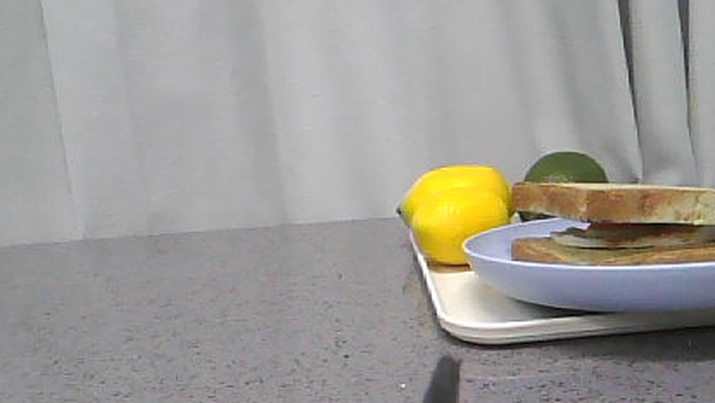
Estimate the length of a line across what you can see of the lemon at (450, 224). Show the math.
Physical span: about 6.3 cm
Opposite edges: (423, 252), (485, 190)
Apparent span = sqrt((485 - 423)^2 + (252 - 190)^2) = 88 px
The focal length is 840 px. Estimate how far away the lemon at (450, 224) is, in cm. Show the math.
Distance = focal length * physical span / apparent span = 840 * 6.3 / 88 = 60.1 cm
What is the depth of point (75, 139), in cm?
74.0
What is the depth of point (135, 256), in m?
0.71
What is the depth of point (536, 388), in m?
0.41
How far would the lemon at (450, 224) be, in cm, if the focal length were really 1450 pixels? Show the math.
Distance = focal length * physical span / apparent span = 1450 * 6.3 / 88 = 103.8 cm
